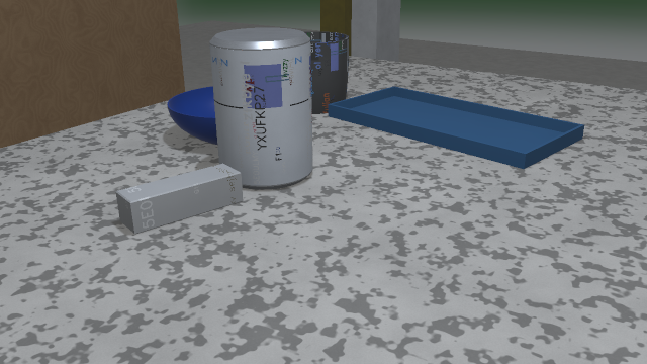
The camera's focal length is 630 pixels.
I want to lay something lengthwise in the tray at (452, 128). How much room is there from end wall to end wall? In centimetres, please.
About 21.7 cm.
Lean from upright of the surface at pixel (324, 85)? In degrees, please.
About 4°.
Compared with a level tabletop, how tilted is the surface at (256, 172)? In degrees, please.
About 90°.
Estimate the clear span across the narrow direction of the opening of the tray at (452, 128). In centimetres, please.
About 10.2 cm.
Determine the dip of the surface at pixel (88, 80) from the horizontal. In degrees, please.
About 90°.
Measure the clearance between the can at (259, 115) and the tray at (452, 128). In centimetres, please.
About 11.2 cm.
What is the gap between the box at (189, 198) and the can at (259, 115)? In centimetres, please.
About 0.8 cm.
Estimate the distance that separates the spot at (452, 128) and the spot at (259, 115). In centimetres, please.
About 22.7 cm.
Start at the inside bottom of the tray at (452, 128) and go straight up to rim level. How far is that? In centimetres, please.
About 1.0 cm.
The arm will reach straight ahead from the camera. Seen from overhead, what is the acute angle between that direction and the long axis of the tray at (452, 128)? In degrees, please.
About 45°.
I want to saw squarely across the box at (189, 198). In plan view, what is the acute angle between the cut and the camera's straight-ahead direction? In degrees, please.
About 39°.
